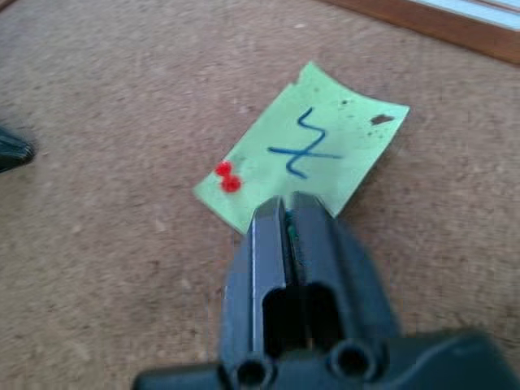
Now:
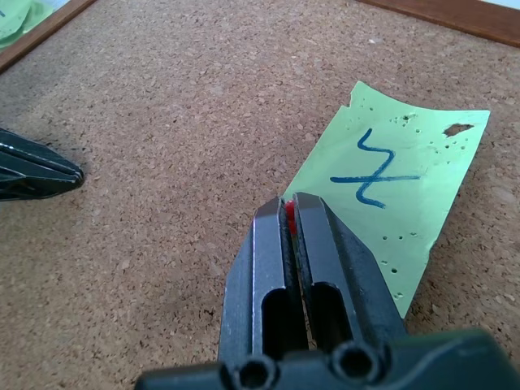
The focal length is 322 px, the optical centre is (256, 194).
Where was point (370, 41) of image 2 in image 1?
[297, 25]
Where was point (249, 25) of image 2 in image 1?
[191, 10]
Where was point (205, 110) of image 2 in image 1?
[150, 89]
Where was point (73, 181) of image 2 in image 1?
[23, 155]
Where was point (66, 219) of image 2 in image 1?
[16, 193]
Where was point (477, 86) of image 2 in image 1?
[382, 64]
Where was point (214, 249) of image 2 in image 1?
[159, 209]
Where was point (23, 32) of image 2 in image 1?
out of view
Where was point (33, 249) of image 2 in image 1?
out of view
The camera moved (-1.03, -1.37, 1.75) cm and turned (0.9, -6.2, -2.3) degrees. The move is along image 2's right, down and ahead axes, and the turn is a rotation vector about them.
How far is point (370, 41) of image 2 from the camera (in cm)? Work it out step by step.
Match in image 1: (297, 25)
Lens distortion: small
Corrected for the turn = (297, 25) rotated by (-0.9, 6.2, 2.3) degrees = (339, 30)
Shift in x = 339 - 370 = -31 px
Pixels from centre = 339 - 256 = 83 px
Depth = (focal length * move right - pixels from centre * move ahead) / shift = (322 * (-1.03) - 83 * 1.75) / (-31) = (-331.66 - 145.25) / (-31) = -476.91 / (-31) = 15.4 cm
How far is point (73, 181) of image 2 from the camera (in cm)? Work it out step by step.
Match in image 1: (23, 155)
Lens distortion: small
Corrected for the turn = (23, 155) rotated by (-0.9, 6.2, 2.3) degrees = (74, 155)
Shift in y = 155 - 181 = -26 px
Pixels from centre = 155 - 194 = -39 px
Depth = (focal length * move down - pixels from centre * move ahead) / shift = (322 * (-1.37) - (-39) * 1.75) / (-26) = (-441.14 - (-68.25)) / (-26) = -372.89 / (-26) = 14.3 cm
